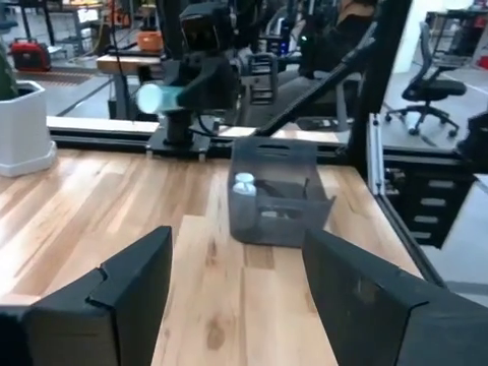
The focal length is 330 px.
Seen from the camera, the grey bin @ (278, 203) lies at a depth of 414 millimetres.
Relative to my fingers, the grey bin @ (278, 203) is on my right.
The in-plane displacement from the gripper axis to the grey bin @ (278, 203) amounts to 69 millimetres right and 107 millimetres down.
